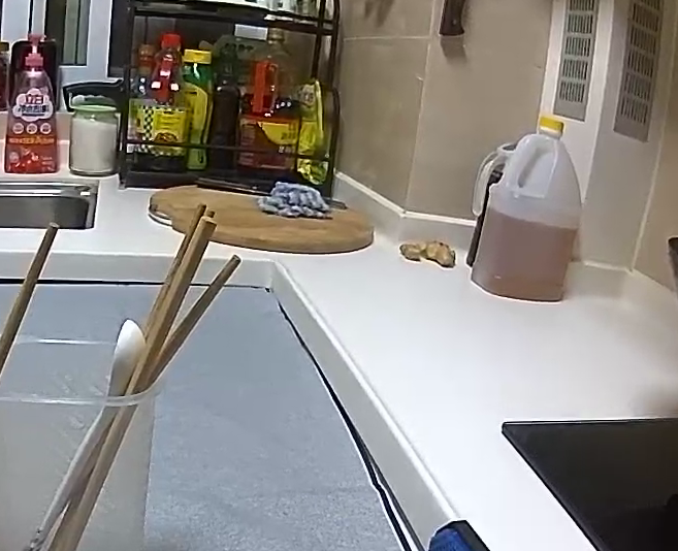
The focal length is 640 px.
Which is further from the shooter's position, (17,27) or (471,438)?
(17,27)

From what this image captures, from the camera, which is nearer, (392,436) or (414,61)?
(392,436)

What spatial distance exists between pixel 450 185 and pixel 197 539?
71.8 cm

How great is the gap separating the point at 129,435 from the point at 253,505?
7.14 inches

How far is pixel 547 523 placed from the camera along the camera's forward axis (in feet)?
1.25

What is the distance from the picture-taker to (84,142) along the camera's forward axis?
1142 mm

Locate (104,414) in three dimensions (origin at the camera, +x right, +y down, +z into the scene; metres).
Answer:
(-0.100, 0.059, 0.253)

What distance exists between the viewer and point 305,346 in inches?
25.85

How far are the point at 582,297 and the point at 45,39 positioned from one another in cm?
106.7

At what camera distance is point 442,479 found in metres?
0.41

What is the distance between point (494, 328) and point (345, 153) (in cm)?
57.8

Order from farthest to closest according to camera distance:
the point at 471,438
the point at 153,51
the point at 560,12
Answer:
the point at 153,51 > the point at 560,12 > the point at 471,438

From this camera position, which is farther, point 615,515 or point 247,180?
point 247,180

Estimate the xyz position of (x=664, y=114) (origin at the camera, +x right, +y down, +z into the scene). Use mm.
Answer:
(526, -261, 886)

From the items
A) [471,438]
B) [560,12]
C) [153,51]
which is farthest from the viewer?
[153,51]

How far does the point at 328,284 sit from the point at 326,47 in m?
0.69

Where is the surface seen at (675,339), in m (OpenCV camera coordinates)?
(0.491, 0.072, 0.816)

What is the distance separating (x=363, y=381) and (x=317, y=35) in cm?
93.1

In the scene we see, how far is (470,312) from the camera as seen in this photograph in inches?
29.88

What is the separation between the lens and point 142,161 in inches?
43.50

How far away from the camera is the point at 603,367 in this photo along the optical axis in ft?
2.21

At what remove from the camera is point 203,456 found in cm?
46.0

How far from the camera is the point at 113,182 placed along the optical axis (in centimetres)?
111.8
